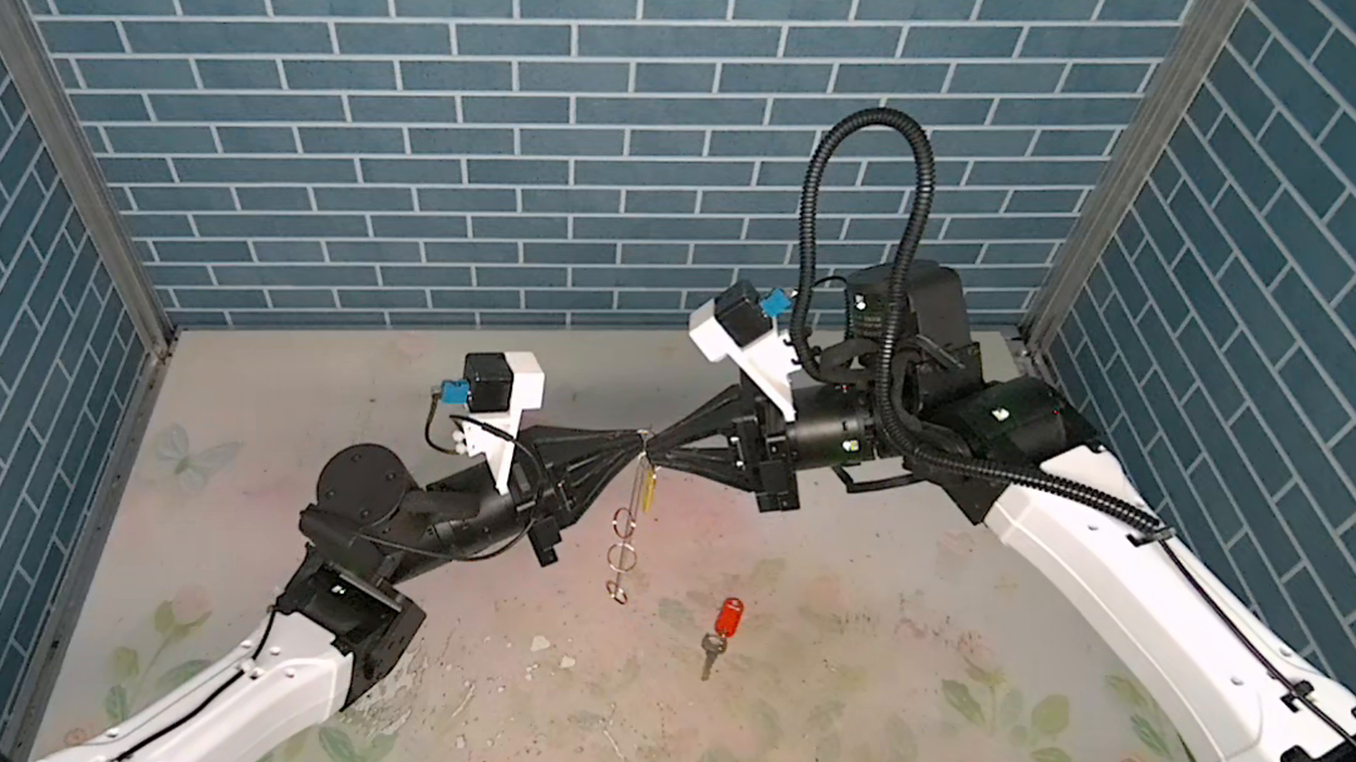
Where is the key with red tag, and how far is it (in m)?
(727, 622), 0.969 m
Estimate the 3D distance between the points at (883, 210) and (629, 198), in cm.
31.1
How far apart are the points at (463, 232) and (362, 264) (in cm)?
14.5
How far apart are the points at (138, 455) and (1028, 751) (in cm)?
102.0
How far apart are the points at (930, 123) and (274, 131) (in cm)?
73.3
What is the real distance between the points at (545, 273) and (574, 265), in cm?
3.9
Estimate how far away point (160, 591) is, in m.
0.986
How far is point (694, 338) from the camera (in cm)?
60.0
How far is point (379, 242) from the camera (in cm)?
116.5
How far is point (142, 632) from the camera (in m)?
0.960
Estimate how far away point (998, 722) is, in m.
0.904
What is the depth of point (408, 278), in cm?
121.2
